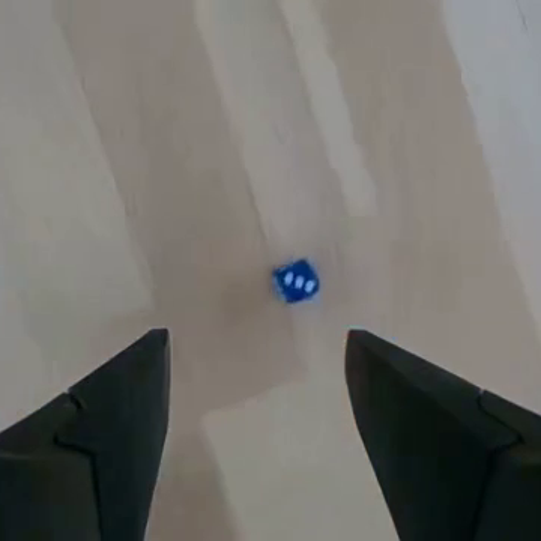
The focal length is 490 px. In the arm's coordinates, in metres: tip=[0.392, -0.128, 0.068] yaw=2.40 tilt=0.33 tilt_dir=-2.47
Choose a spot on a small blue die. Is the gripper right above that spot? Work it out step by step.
Small blue die: at (296, 277)
Where the gripper would land: (234, 310)
Error right in the image ~ 0.023 m
Error up in the image ~ 0.013 m
Image right, in the arm's axes = (cos(yaw), sin(yaw)) = (cos(2.40), sin(2.40)) = (-0.737, 0.675)
Image up, in the arm's axes = (-sin(yaw), cos(yaw)) = (-0.675, -0.737)
Move = error right * image right + error up * image up = 0.023 * (-0.737, 0.675) + 0.013 * (-0.675, -0.737) = (-0.026, 0.006) m
Goal = tip + move = (0.392, -0.128) + (-0.026, 0.006) = (0.366, -0.122) m
Distance to move = sqrt((-0.026)**2 + 0.006**2) = 0.027 m
Lined up (within 0.02 m)? 0.027 >= 0.02, so no
